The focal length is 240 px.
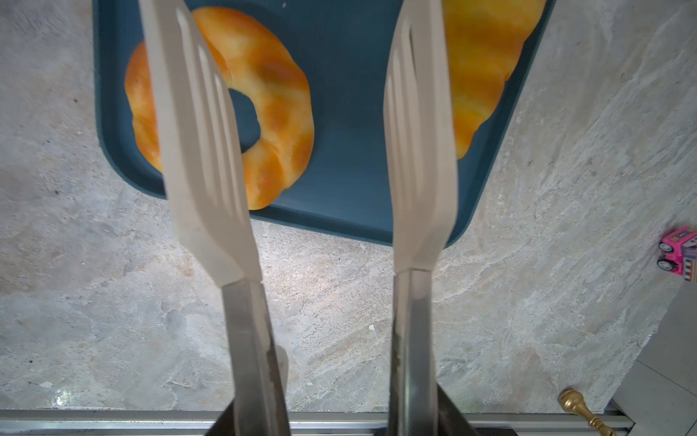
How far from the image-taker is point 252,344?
0.06m

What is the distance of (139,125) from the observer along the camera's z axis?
140mm

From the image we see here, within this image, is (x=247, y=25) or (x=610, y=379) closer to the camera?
(x=247, y=25)

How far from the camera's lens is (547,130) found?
0.21 m

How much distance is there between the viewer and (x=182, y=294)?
0.20 meters

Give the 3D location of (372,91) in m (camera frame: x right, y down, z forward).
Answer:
(0.026, -0.096, 0.174)

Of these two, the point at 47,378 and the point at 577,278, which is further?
the point at 577,278

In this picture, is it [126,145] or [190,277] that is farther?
[190,277]

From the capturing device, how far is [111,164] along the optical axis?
15.3 centimetres

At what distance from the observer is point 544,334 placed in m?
0.28

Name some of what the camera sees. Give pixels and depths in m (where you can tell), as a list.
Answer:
- croissant (480,75): 0.146 m
- pink toy car (677,253)

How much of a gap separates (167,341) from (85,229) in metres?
0.10

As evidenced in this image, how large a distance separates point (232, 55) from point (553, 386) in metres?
0.47

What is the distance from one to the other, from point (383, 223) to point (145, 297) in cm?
19.9

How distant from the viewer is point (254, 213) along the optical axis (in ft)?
0.59

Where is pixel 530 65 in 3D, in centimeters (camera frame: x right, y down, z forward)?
(14.2, -11.5, 17.8)

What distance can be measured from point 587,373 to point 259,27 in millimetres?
500

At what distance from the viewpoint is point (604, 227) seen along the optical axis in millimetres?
252
